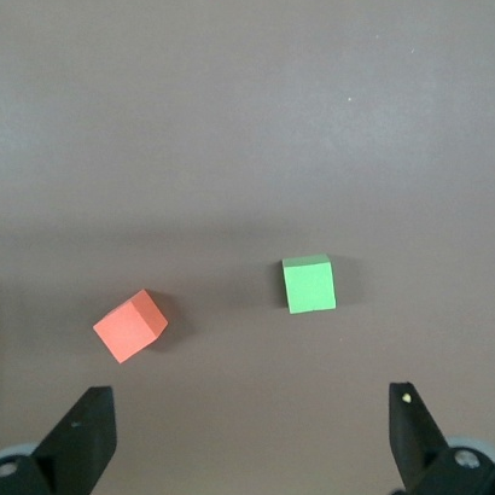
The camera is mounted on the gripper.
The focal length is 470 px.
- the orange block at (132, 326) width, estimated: 7.7 cm
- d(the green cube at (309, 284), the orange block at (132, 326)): 23.2 cm
